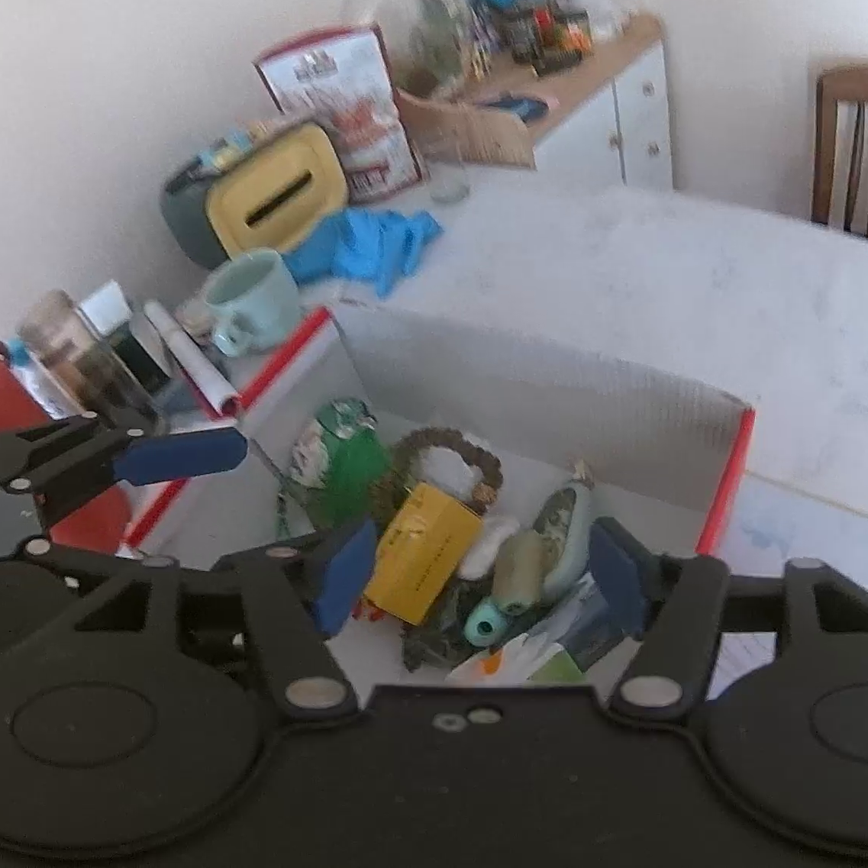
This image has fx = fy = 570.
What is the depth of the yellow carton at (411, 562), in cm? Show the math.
Physical span ~ 6.9 cm
Endpoints: (382, 609), (453, 498)
Span in pixels = sqrt((453 - 382)**2 + (609 - 498)**2) = 132 px
Distance from the camera = focal length * physical span / span in pixels = 570 * 6.9 / 132 = 29.8 cm
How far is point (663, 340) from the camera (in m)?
0.428
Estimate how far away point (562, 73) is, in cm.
82.6
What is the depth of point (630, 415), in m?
0.296
